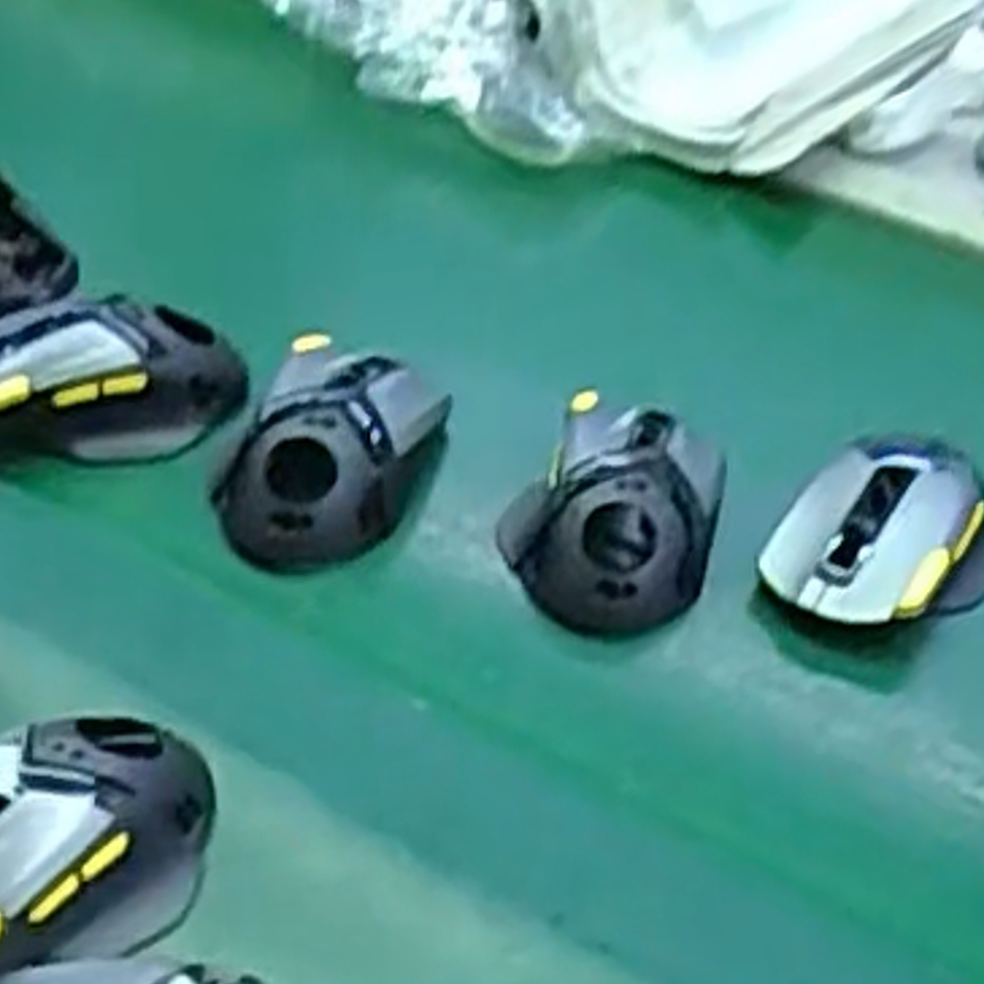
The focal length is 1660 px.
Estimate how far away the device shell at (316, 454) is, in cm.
61.5
